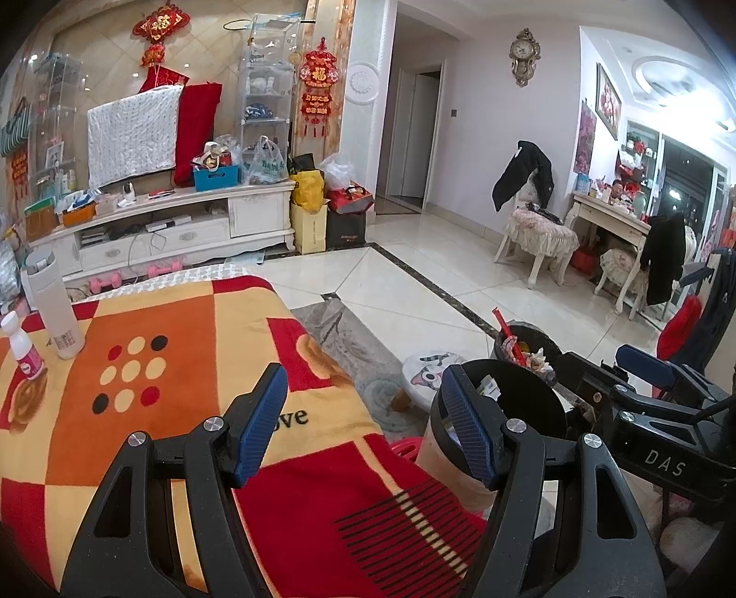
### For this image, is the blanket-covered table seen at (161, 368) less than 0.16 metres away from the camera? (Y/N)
N.

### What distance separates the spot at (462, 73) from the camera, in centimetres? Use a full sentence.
From the lens, the spot at (462, 73) is about 232.9 centimetres away.

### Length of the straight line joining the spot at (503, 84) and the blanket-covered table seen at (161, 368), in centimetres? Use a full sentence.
The blanket-covered table seen at (161, 368) lies at a distance from the spot at (503, 84) of about 328.3 centimetres.

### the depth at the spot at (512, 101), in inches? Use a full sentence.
In camera coordinates, the spot at (512, 101) has a depth of 78.2 inches.

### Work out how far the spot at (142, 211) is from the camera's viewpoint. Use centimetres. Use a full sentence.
From where the picture was taken, the spot at (142, 211) is about 123.5 centimetres away.

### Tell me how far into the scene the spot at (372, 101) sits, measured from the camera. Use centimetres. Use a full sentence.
Measured from the camera, the spot at (372, 101) is 195.2 centimetres away.

